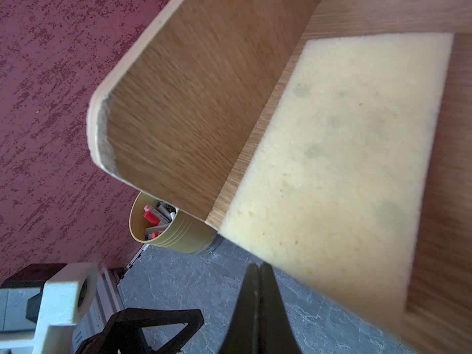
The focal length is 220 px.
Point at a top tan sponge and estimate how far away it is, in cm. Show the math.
Location: (337, 163)
Endpoints: (309, 286), (354, 37)
Size in pixels = sqrt((354 - 309)^2 + (286 - 37)^2) = 253 px
Real size ≈ 11.5 cm
Depth = focal length * real size / size in pixels = 220 * 11.5 / 253 = 10.0 cm
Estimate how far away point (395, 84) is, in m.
0.098
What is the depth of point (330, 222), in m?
0.083
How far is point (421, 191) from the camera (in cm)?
7.7
